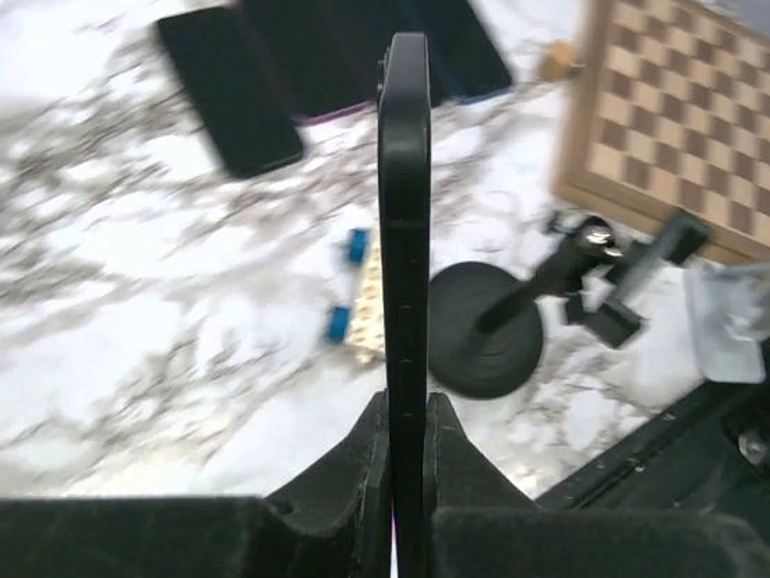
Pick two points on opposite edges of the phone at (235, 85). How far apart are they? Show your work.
Real span ≈ 6.4 cm
Edge pixels: (195, 107), (265, 71)
Span in the image = √((265 - 195)² + (107 - 71)²) = 79 px
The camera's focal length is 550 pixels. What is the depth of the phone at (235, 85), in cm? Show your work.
Depth = focal length · real span / span in the image = 550 · 6.4 / 79 = 44.6 cm
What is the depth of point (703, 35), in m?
0.580
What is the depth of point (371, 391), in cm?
40.5
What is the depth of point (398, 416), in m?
0.105
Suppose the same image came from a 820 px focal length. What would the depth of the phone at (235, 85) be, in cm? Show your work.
Depth = focal length · real span / span in the image = 820 · 6.4 / 79 = 66.4 cm
